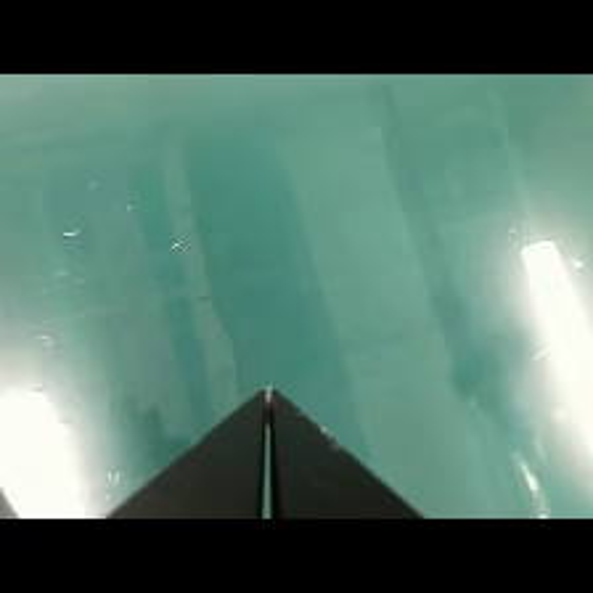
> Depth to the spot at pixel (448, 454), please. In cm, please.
48.0 cm
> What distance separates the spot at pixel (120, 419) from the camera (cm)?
43.7 cm
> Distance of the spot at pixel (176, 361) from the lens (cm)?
45.3 cm
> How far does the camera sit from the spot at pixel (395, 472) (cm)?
46.9 cm
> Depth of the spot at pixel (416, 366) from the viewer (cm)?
48.9 cm
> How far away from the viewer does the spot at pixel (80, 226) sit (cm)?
46.0 cm
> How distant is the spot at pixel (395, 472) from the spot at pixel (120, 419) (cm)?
20.3 cm
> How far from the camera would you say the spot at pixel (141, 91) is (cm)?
49.1 cm
